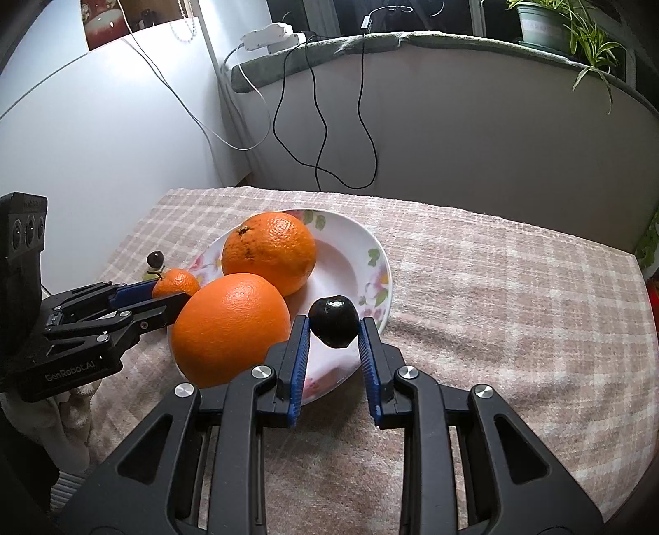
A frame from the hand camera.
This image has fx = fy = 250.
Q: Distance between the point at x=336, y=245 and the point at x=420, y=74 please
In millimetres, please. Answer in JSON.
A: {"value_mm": 389}
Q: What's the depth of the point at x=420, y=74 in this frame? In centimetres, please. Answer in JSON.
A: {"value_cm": 35.0}
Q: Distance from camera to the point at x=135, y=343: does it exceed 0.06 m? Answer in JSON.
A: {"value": true}
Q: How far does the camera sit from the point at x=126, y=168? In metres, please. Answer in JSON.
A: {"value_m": 0.362}
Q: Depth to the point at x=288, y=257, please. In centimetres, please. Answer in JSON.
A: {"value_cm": 16.8}
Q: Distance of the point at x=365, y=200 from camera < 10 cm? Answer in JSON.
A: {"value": false}
